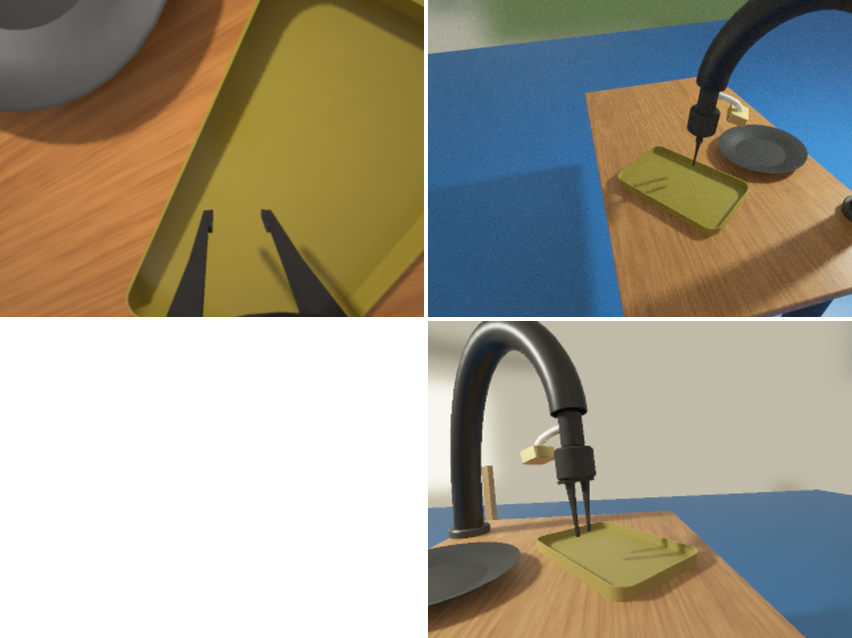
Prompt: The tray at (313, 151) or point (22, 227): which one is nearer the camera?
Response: That would be the tray at (313, 151).

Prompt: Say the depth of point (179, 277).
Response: It's roughly 0.233 m from the lens.

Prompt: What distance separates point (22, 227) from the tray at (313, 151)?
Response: Straight line: 0.257 m.

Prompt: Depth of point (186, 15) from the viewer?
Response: Roughly 0.161 m.

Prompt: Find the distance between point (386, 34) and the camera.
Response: Roughly 0.155 m.

